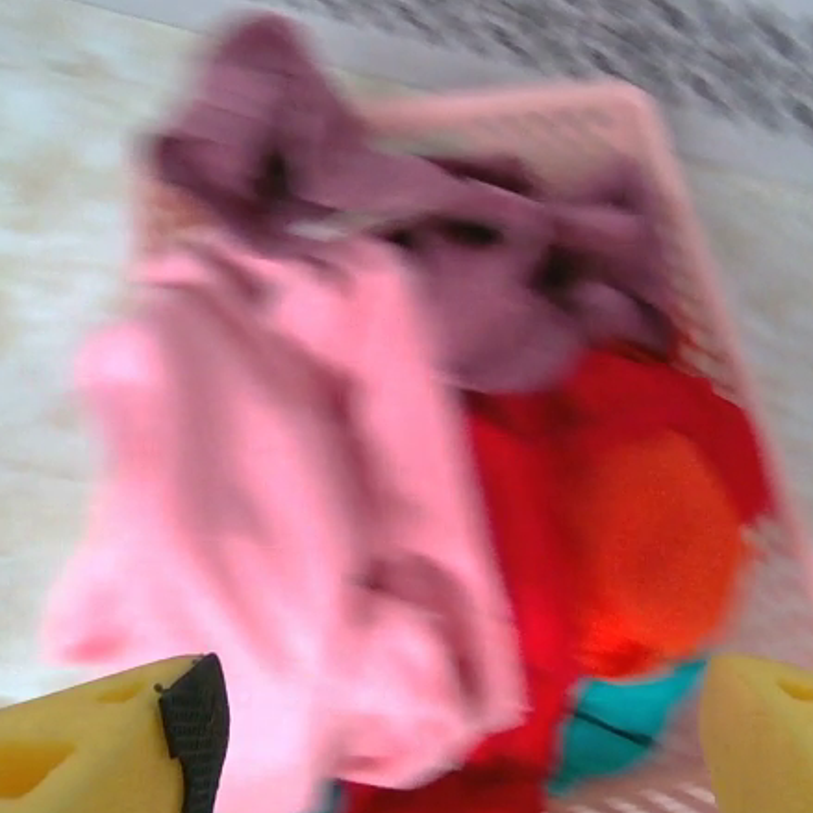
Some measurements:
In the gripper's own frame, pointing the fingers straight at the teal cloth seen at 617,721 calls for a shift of 6.6 cm right and 17.3 cm down.
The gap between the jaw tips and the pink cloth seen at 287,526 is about 11.1 cm.
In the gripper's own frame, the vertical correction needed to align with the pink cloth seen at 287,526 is 3.9 cm down.
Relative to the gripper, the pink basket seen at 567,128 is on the right.
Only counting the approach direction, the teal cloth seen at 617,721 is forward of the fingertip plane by 14.7 cm.
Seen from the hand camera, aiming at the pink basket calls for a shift up.
